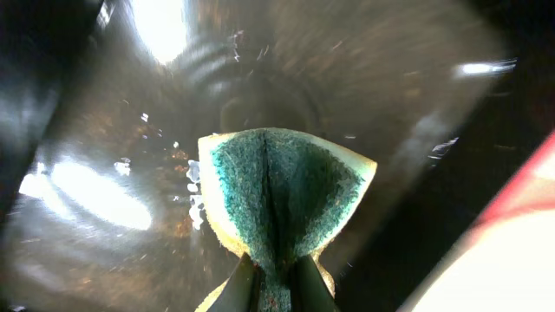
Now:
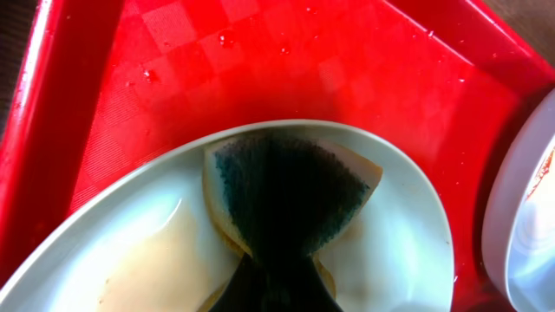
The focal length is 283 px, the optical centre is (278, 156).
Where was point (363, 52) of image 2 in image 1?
out of view
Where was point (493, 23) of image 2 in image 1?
out of view
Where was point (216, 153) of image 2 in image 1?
moved
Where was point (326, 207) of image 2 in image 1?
moved
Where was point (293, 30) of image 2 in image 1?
out of view
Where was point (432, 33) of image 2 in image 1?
out of view
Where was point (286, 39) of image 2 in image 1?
out of view
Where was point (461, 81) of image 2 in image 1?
out of view
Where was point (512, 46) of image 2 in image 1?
out of view
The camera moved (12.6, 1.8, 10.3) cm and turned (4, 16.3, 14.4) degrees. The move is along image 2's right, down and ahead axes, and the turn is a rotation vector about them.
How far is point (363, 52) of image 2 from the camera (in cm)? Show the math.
In image 1: out of view, so can't triangulate
Depth by eye ≈ 12.1 cm
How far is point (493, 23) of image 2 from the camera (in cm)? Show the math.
In image 1: out of view, so can't triangulate
Depth by eye ≈ 13.2 cm
